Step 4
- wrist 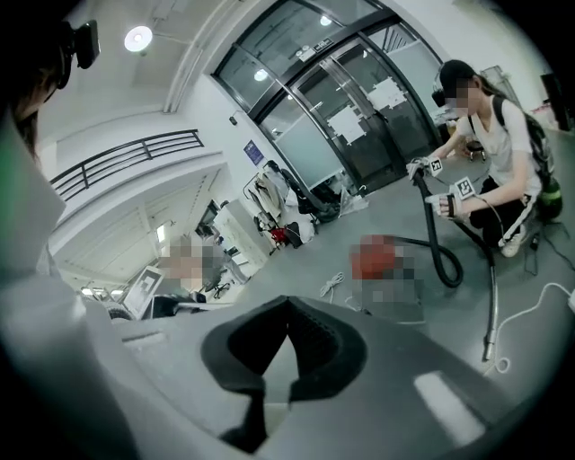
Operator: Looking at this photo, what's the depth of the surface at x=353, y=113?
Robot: The depth is 5.6 feet.
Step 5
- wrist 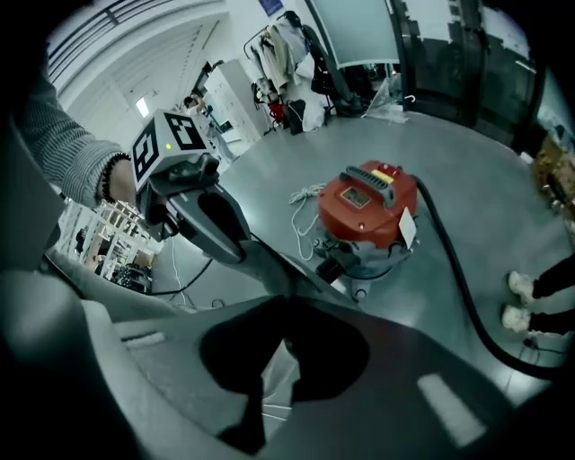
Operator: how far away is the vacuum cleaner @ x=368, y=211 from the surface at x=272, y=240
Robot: That's roughly 2.2 feet.
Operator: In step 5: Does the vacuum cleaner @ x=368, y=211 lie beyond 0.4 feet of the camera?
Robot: Yes
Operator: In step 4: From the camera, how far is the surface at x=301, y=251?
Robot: About 7.3 feet.
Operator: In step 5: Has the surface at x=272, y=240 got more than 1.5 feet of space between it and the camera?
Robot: Yes
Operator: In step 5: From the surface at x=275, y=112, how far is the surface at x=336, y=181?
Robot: Roughly 7.6 feet.
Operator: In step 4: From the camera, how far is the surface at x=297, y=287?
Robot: Somewhere near 4.8 feet.
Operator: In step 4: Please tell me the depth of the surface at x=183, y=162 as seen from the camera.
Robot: 7.1 feet from the camera.
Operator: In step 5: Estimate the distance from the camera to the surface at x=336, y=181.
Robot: Close to 1.1 feet.
